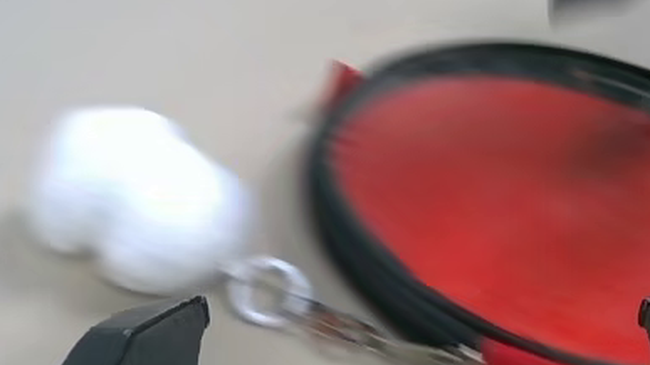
The width of the fluffy white charm @ (125, 192) is 5.9 centimetres.
The camera depth at the fluffy white charm @ (125, 192) is 17.2 centimetres.
